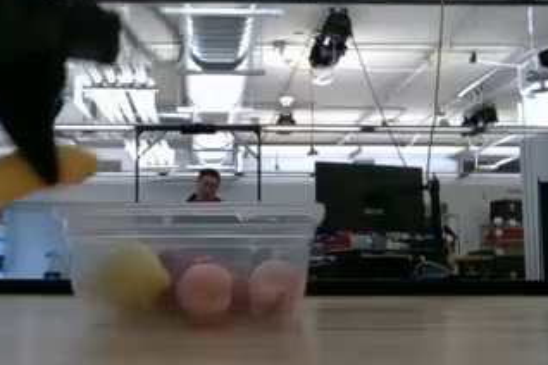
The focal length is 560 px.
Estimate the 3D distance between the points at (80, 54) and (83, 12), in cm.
4.5
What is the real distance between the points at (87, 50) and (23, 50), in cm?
11.4
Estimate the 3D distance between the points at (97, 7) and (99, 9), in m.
0.002
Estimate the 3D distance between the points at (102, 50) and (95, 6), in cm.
3.7
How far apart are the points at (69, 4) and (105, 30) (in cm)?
3.2
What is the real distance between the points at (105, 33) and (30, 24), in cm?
9.0
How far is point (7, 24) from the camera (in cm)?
33.8
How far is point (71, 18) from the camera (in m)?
0.42
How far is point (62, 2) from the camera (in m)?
0.42
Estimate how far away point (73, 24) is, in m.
0.42
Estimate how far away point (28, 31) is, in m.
0.34
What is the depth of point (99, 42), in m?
0.43
